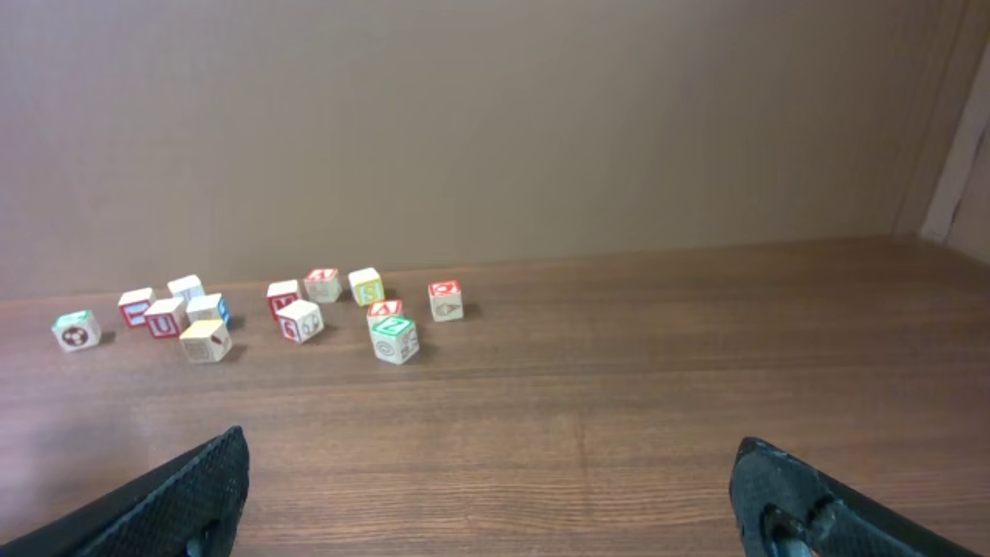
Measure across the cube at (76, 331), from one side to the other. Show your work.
Actual span ≈ 3.8 cm
Edge pixels: (71, 313), (81, 348)
Span in pixels = √((81 − 71)² + (348 − 313)²) = 36 px
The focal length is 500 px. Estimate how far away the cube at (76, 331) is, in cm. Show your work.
Distance = focal length × actual span ÷ span in pixels = 500 × 3.8 ÷ 36 = 52.8 cm
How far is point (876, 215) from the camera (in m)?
0.609
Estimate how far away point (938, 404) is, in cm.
35.4
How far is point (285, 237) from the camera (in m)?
0.626
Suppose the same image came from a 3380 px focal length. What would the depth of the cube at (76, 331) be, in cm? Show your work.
Distance = focal length × actual span ÷ span in pixels = 3380 × 3.8 ÷ 36 = 356.8 cm
